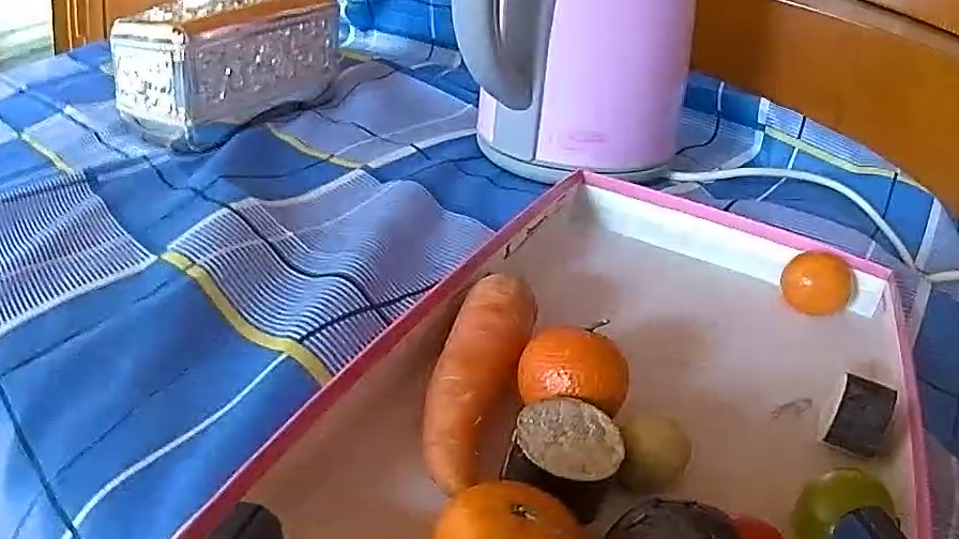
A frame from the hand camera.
Identify the smaller object in real life: the small orange located at (818, 281) or the silver tissue box located at (228, 61).
Answer:
The small orange.
Is the carrot broader than 0.5 in?
Answer:
Yes.
does moving the carrot to the silver tissue box located at (228, 61) mean bringing it closer to the camera or farther from the camera?
Answer:
Farther.
Depth from the camera, the pink-rimmed white tray located at (366, 381) as reference: is the small orange located at (818, 281) closer or farther?
Answer:
Farther.
To bring the carrot to the small orange located at (818, 281), should the robot move it toward the left or the right side of the image?
Answer:
Right.
Getting the silver tissue box located at (228, 61) to the small orange located at (818, 281) means moving it which way on screen, right or left?
Answer:
Right.
The pink-rimmed white tray located at (366, 381) stays where it is. Does the small orange located at (818, 281) need to be moved left or right to reach it?
Answer:
Left.
For reaching the small orange located at (818, 281), does the pink-rimmed white tray located at (366, 381) go up or down in the picture?
Answer:
Up.
